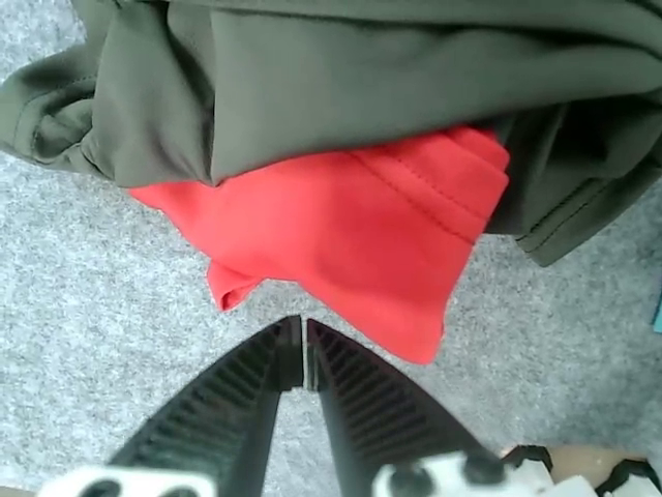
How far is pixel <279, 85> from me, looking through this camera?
5.0 inches
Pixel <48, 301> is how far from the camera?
9.1 inches
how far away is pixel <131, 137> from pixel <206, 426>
4.3 inches
